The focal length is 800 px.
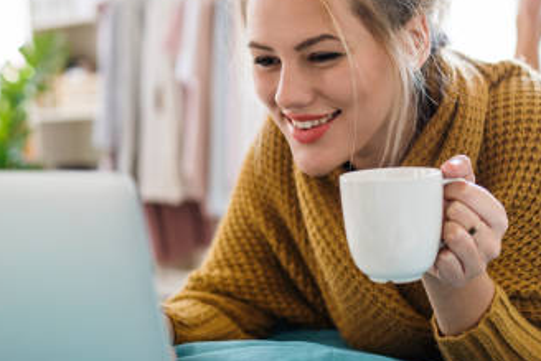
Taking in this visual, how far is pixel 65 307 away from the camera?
0.56m

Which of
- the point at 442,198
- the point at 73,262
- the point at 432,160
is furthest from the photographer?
the point at 432,160

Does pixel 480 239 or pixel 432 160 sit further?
pixel 432 160

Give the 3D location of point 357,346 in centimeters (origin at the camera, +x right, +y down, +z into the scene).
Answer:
(12, 24, 116)

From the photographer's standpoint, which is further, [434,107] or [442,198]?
[434,107]

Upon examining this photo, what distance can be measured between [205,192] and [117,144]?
18.2 inches

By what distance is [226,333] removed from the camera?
3.76 ft

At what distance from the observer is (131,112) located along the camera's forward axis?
3.22m

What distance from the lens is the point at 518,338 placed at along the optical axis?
2.95 feet

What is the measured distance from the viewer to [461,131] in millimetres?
1057

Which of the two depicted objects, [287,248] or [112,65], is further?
[112,65]

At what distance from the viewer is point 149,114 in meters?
3.16

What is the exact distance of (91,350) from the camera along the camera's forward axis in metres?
0.56

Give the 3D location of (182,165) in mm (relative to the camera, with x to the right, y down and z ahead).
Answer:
(-348, -59, 3154)

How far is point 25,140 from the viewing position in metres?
3.69

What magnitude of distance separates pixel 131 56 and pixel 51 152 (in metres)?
0.96

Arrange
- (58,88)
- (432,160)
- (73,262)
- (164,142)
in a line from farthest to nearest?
(58,88) > (164,142) > (432,160) > (73,262)

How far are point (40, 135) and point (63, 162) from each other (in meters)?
0.23

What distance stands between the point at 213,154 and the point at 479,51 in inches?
42.6

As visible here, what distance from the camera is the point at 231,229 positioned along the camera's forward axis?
1265mm

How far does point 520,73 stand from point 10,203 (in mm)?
807

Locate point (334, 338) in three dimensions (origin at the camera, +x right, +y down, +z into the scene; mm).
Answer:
(96, 239, 1218)

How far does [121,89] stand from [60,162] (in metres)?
0.91
